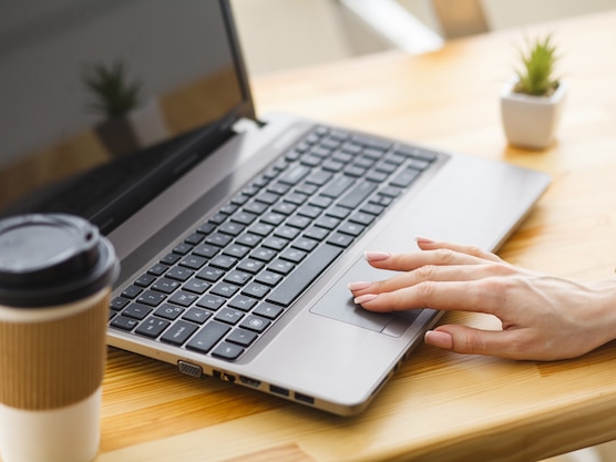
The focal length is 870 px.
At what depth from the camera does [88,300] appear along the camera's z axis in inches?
21.5

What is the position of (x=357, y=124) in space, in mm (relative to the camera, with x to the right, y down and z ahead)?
(66, -143, 1174)

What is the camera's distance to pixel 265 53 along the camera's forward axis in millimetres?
2736

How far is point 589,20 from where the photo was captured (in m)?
1.43

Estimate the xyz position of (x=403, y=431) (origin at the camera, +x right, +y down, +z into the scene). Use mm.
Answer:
(73, 152, 662)

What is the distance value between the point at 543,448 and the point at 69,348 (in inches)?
14.7

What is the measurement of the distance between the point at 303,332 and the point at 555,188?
42 cm

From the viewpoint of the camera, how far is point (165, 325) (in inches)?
29.0

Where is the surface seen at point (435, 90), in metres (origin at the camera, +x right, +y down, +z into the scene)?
(0.18, -0.20, 1.25)

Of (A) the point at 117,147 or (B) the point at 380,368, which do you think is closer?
(B) the point at 380,368

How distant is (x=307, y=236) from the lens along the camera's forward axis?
864 mm

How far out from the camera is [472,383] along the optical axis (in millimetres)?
709

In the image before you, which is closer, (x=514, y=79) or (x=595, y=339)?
(x=595, y=339)

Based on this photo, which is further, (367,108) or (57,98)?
(367,108)

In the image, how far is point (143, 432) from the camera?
68 centimetres

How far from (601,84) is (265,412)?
2.58 ft

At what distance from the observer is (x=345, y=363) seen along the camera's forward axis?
0.69 meters

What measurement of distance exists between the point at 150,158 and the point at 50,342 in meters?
0.42

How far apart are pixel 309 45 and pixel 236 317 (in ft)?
7.08

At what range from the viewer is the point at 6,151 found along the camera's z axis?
2.56ft

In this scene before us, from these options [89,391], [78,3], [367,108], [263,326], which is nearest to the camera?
[89,391]

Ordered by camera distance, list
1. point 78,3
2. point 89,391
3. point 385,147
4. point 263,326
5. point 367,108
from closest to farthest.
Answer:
1. point 89,391
2. point 263,326
3. point 78,3
4. point 385,147
5. point 367,108

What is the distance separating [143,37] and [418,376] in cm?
48
